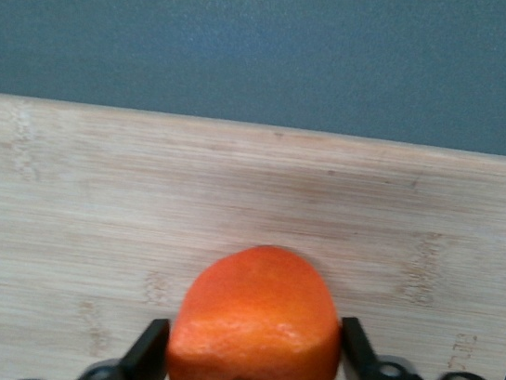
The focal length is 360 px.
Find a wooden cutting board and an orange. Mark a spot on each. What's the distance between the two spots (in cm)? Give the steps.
Wooden cutting board: pixel (108, 204), depth ~ 16.4 cm
Orange: pixel (254, 344), depth ~ 11.9 cm
Difference across the image ~ 8.5 cm
Depth difference = 16.4 - 11.9 = 4.5 cm
Distance = sqrt(difference across the image**2 + depth difference**2) = sqrt(8.5**2 + 4.5**2) = 9.6 cm
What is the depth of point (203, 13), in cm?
14.7
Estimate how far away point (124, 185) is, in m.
0.160
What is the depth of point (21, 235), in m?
0.172
